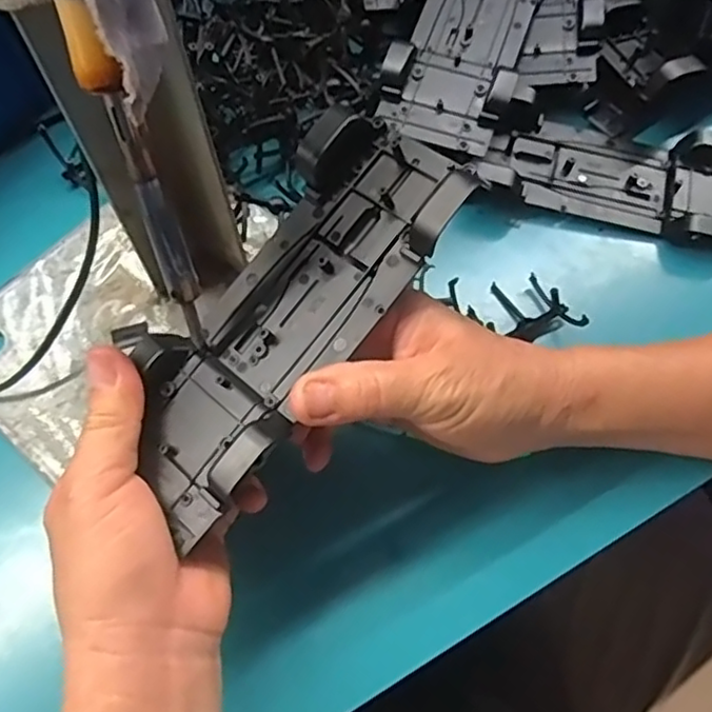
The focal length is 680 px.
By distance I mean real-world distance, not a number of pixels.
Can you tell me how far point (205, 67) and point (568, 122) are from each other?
231mm

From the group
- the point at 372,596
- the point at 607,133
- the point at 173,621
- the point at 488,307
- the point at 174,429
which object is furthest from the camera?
the point at 607,133

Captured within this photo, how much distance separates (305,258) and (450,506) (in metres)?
0.144

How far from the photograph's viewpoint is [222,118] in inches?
15.89

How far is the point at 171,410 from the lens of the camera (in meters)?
0.286

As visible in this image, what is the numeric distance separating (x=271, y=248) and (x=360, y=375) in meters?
0.077

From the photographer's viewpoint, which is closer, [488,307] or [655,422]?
[655,422]

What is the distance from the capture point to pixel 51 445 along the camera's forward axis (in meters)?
0.353

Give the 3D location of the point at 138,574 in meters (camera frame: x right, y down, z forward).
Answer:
(-0.078, 0.079, 0.243)

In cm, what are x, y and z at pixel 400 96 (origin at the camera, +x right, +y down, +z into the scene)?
(2.8, -16.0, 41.6)

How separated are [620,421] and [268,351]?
0.158 metres

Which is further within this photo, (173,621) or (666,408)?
(666,408)

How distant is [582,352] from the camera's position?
0.301 m

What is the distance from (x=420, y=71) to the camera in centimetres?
42.1

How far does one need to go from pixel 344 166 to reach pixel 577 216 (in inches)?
7.04

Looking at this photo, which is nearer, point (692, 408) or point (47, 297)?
point (692, 408)

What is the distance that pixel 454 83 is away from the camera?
41.9 centimetres

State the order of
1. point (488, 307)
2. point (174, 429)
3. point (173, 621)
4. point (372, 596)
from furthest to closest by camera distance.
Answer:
point (488, 307) → point (372, 596) → point (174, 429) → point (173, 621)

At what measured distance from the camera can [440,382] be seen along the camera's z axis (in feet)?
0.882

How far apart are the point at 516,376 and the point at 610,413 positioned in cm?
5.0

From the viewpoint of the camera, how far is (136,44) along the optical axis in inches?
8.49

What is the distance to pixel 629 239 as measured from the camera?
0.411 metres

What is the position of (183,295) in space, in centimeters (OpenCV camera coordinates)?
(-6.8, -2.4, 26.8)
